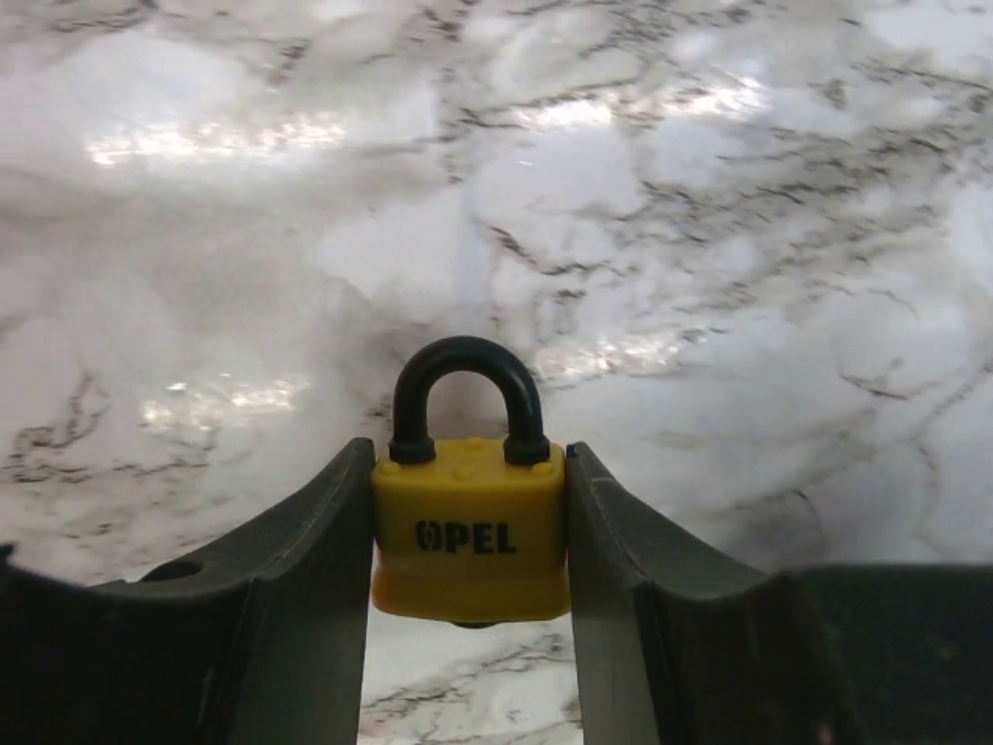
Question: distance camera the padlock
In cm, please. No need to be exact. Answer in JSON.
Answer: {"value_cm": 13}

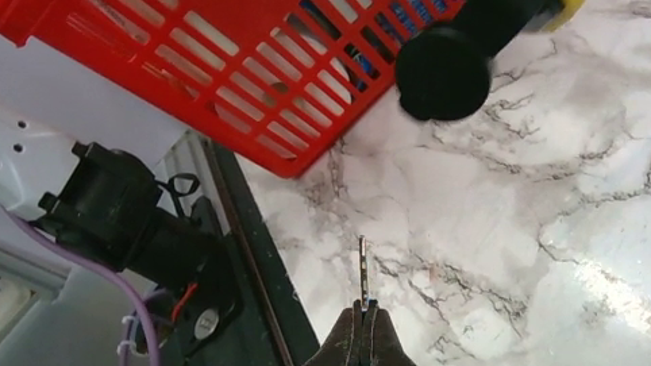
Question: distance camera the red basket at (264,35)
In cm, please. No need to be exact. Answer in JSON.
Answer: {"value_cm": 38}

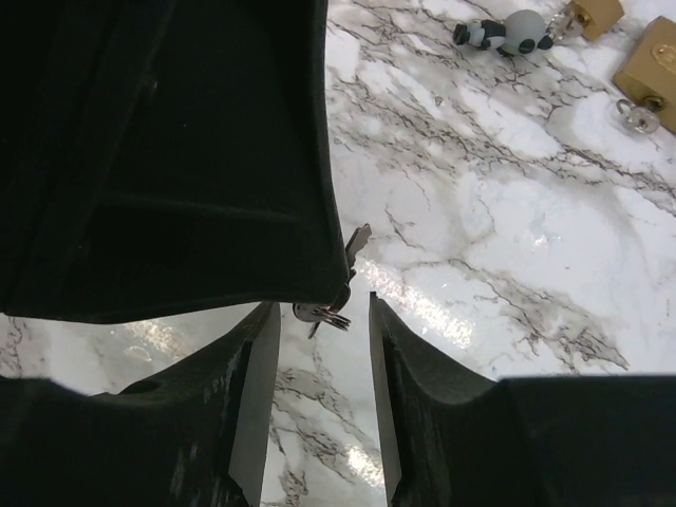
Question: distance camera the small brass padlock at (597,16)
In cm, please. No need to be exact. Answer in JSON.
Answer: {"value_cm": 26}

